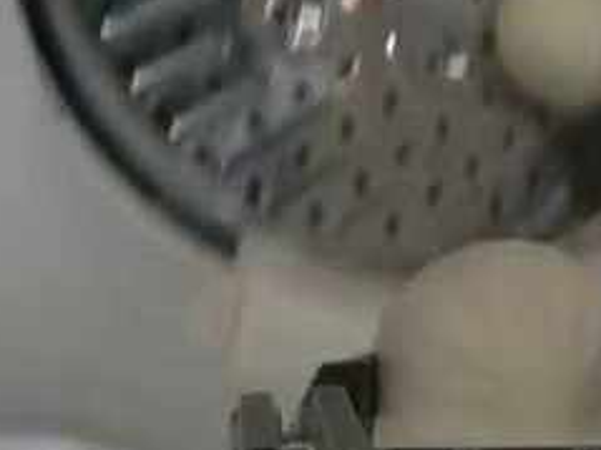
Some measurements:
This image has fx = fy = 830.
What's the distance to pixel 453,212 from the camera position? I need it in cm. 38cm
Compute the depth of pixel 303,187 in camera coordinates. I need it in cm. 36cm
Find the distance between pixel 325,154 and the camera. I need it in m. 0.36m
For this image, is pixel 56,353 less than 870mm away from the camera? yes
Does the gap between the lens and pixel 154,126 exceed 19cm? yes
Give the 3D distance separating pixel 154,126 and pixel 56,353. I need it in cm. 18cm
